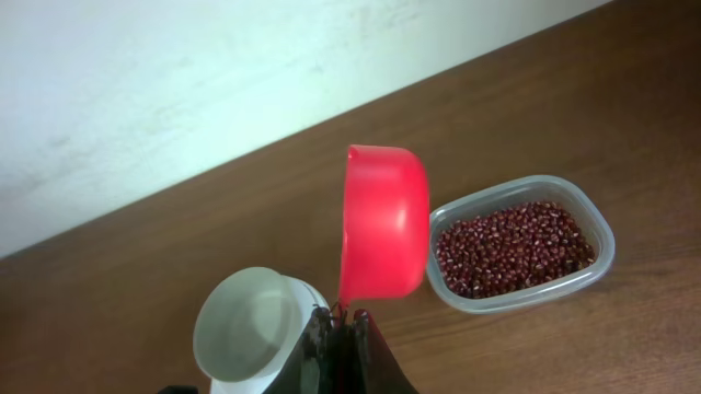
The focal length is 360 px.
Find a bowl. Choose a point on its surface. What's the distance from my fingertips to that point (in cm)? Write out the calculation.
Where the fingertips would meet: at (346, 326), depth ≈ 9.5 cm
Bowl: at (537, 187), depth ≈ 35.8 cm
Forward = object depth - fingertip depth = 35.8 - 9.5 = 26.3 cm
Right of the fingertips ≈ 19.3 cm
Down from the fingertips ≈ -4.3 cm
Total distance = sqrt(forward^2 + right^2 + down^2) = sqrt(26.3^2 + 19.3^2 + (-4.3)^2) = 32.9 cm
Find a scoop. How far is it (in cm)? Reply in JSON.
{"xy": [386, 197], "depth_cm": 9.5}
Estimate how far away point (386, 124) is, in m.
0.592
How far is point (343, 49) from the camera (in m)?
0.560
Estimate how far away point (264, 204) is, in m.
0.585
